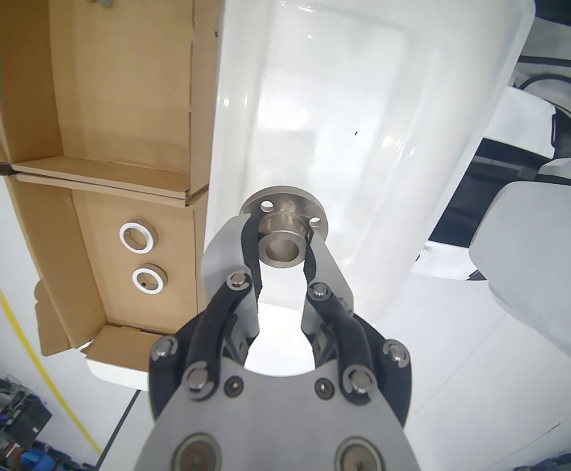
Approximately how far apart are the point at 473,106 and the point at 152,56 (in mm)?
350

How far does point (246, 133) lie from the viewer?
242 mm

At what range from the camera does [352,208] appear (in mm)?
275

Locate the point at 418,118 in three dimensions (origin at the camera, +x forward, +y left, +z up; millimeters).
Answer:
(227, -155, 132)

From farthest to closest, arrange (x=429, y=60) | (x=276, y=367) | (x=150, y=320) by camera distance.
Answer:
(x=276, y=367), (x=150, y=320), (x=429, y=60)

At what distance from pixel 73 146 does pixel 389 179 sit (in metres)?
0.405

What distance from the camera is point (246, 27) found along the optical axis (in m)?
0.199

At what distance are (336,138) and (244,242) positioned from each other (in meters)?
0.190

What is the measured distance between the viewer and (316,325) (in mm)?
88

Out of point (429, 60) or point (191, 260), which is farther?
point (191, 260)

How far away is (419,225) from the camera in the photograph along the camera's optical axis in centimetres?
27.8

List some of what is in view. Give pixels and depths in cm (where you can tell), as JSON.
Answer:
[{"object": "bolts", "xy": [102, 0]}, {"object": "grey metal flanged bushing", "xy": [286, 209], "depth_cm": 13.3}]

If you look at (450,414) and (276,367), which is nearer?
(276,367)

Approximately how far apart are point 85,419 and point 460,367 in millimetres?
3986

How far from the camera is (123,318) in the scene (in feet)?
1.284

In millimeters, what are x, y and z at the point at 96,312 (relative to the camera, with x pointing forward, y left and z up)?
(373, 334, -136)

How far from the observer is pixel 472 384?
5.737 ft

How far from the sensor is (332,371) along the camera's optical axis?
2.52 inches
